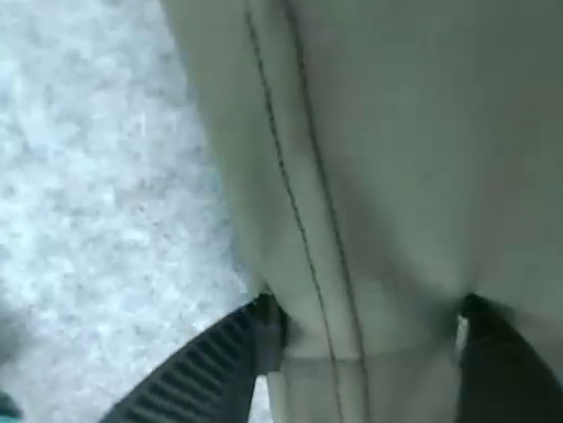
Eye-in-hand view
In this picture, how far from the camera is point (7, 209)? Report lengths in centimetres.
Approx. 10.9 cm

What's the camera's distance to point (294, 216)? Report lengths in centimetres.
Approx. 10.2 cm

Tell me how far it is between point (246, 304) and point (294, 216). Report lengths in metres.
Approx. 0.027 m

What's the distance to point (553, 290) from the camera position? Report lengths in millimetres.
Approx. 105 mm

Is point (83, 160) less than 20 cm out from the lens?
Yes

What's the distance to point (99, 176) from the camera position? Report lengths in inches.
Approx. 4.2 in

